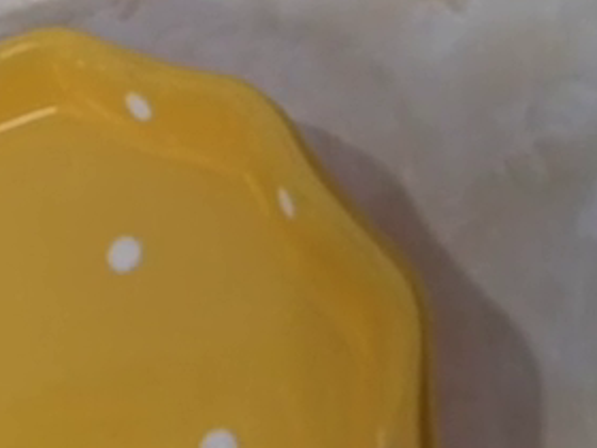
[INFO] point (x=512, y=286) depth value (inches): 8.4
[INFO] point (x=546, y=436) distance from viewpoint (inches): 7.9
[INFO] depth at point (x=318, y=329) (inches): 7.6
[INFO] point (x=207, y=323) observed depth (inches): 7.9
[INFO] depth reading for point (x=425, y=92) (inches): 9.0
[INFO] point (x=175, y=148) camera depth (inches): 8.4
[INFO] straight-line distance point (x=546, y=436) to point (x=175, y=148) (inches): 3.6
